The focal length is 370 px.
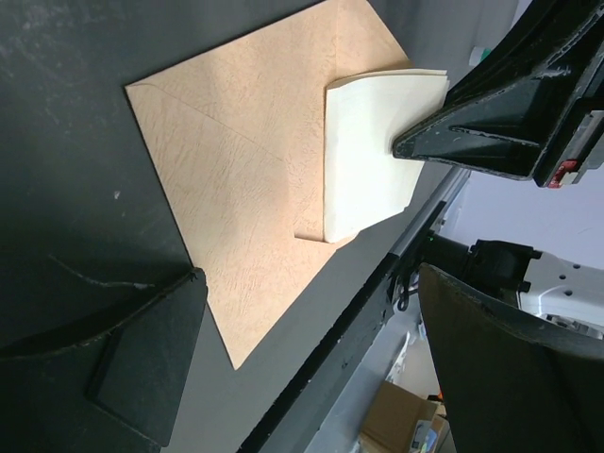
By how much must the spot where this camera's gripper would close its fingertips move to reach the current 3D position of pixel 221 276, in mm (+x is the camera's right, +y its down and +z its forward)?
(-40, 3, 17)

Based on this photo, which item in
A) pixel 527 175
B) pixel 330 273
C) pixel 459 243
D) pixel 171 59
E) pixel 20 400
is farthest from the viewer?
pixel 459 243

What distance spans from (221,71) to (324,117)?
7.7 cm

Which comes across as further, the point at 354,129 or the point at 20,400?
the point at 354,129

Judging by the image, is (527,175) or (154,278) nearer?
(154,278)

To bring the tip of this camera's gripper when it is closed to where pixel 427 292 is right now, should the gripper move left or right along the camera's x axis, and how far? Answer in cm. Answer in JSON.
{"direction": "right", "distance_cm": 4.4}

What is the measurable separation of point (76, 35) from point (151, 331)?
75 mm

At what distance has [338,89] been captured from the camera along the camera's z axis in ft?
0.597

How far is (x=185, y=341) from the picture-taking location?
0.415ft

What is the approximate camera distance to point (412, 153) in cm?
22.5

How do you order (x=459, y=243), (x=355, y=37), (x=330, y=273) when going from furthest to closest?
(x=459, y=243) → (x=330, y=273) → (x=355, y=37)

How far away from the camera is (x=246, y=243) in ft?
0.568

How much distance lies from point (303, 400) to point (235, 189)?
26.2 centimetres

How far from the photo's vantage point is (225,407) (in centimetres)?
21.6

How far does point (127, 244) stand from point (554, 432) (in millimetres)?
119

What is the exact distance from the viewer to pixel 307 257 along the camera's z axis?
0.776 feet

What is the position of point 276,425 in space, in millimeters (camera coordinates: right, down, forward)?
(-25, 167, 308)

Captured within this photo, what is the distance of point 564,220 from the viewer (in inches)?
27.73

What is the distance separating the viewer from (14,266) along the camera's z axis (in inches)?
3.58

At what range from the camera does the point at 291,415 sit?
0.328 meters

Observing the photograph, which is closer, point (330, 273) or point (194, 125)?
point (194, 125)

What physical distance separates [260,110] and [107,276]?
0.271 feet

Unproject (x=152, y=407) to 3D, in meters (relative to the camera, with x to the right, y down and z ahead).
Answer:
(-0.043, 0.050, 0.102)

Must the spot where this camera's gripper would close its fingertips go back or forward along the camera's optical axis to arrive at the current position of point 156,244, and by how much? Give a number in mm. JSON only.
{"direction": "back", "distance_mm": 22}

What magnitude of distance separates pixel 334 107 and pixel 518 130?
0.351ft

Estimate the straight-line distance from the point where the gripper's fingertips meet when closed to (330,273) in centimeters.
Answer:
13.7

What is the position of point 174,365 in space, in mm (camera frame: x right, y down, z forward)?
(-42, 44, 117)
